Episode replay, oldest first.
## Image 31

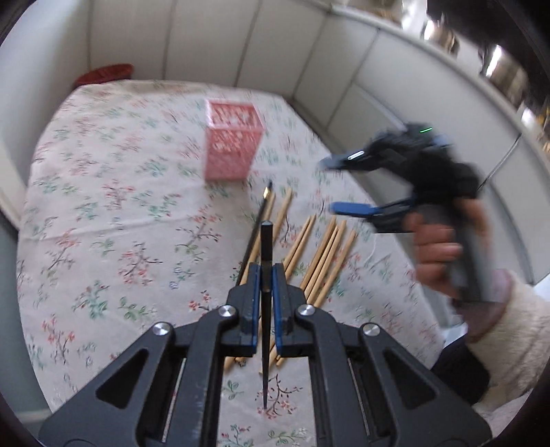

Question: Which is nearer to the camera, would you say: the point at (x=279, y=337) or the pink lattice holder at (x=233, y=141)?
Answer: the point at (x=279, y=337)

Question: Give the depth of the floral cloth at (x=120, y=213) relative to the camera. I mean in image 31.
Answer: 9.1 inches

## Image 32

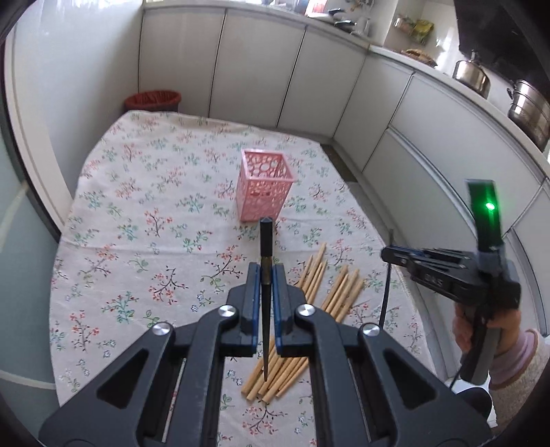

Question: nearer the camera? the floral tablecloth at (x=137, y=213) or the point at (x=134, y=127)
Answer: the floral tablecloth at (x=137, y=213)

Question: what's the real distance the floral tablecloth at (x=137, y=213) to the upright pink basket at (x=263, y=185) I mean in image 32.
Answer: 8.6 inches

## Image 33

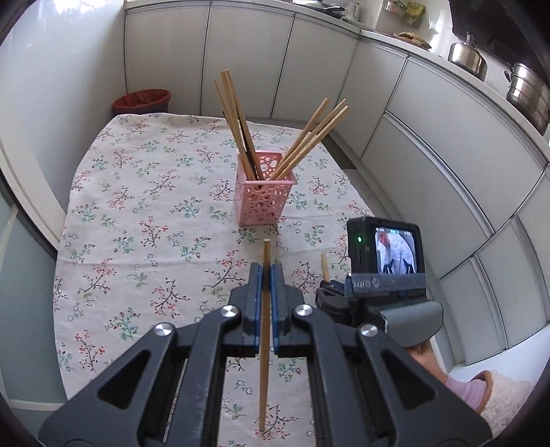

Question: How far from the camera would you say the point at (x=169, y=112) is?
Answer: 36.1 inches

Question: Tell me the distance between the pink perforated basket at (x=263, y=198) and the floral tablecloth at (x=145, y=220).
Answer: 7.8 inches

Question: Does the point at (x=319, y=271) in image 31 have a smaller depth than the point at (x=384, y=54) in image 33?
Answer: yes

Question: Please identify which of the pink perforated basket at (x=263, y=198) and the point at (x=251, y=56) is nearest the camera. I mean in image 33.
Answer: the pink perforated basket at (x=263, y=198)

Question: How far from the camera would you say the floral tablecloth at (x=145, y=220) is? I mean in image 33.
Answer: 12.0 inches

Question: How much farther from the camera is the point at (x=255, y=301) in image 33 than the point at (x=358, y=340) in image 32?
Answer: 0.8 inches

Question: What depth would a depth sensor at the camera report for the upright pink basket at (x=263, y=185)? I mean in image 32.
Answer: 11.5 inches

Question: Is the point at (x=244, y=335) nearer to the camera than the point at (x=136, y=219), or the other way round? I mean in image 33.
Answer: the point at (x=244, y=335)

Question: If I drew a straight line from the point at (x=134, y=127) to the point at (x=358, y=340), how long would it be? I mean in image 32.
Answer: 23.5 inches

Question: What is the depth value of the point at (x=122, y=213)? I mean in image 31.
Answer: 9.2 inches

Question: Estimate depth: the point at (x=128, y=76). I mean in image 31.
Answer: 20.8 inches

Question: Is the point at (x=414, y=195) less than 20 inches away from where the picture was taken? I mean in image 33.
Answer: no

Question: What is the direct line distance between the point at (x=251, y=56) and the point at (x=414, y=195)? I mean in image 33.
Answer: 38.1 inches

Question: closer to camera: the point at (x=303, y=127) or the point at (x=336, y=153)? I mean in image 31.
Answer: the point at (x=303, y=127)

